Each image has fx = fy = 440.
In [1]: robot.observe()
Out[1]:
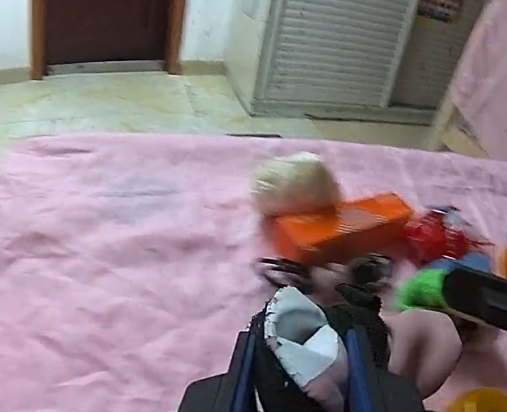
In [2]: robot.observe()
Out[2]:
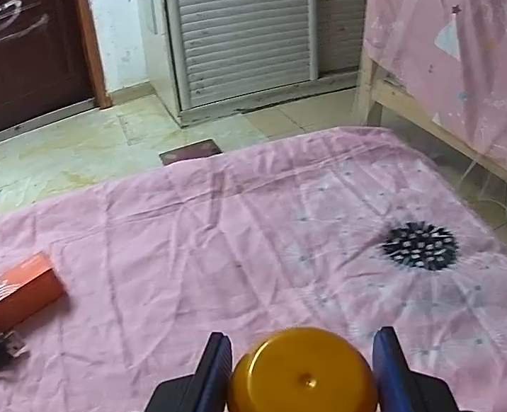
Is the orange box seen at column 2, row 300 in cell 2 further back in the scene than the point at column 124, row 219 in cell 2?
nope
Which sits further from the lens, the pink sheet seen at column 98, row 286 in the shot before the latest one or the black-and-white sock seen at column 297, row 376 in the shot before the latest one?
the pink sheet
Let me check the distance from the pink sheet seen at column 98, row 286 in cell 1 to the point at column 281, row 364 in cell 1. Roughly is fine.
~138 mm
